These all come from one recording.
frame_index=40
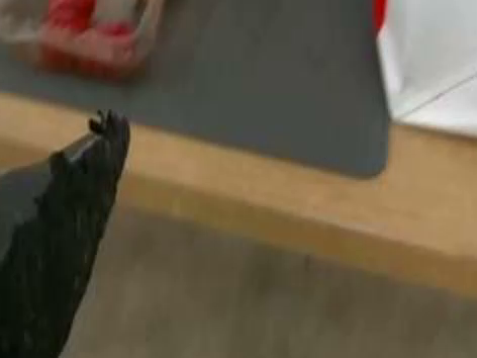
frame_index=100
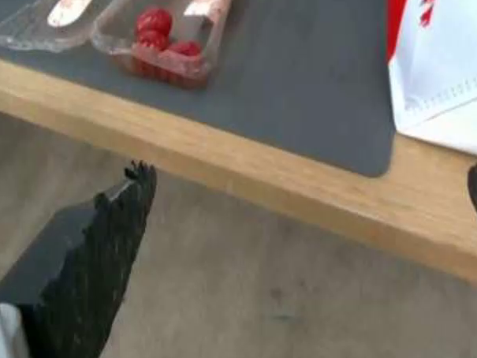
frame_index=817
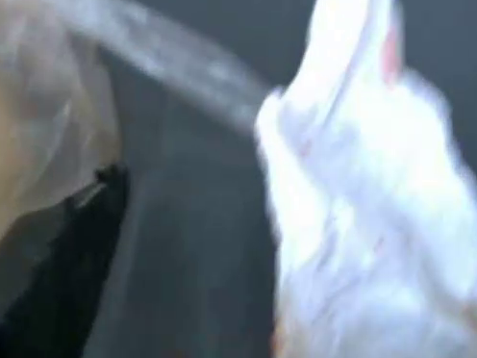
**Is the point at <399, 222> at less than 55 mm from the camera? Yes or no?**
No.

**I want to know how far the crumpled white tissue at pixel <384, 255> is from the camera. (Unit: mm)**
78 mm.

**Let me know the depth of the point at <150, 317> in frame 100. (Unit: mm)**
1055 mm.

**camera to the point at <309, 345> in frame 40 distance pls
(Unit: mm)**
1083 mm.

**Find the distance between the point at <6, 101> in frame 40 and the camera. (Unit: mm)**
309 mm.

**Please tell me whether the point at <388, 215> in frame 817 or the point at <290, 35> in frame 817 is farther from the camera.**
The point at <290, 35> in frame 817.

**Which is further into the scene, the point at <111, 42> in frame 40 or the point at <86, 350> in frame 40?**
The point at <86, 350> in frame 40.

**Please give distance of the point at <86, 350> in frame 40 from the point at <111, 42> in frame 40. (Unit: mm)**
902 mm.

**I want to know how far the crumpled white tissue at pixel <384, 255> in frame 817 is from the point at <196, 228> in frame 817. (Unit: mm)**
58 mm.

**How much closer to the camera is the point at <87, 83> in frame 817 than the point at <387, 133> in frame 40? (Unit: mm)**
160 mm.

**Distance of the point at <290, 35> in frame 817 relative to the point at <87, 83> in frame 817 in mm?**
69 mm.

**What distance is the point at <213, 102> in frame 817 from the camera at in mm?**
143 mm.

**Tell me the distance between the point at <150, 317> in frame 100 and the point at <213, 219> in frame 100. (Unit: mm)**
294 mm.

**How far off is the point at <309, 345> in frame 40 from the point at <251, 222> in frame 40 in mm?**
863 mm.

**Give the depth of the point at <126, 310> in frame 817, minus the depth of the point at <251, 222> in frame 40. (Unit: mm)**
-157 mm.

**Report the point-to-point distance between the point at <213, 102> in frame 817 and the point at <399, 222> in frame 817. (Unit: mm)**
76 mm.

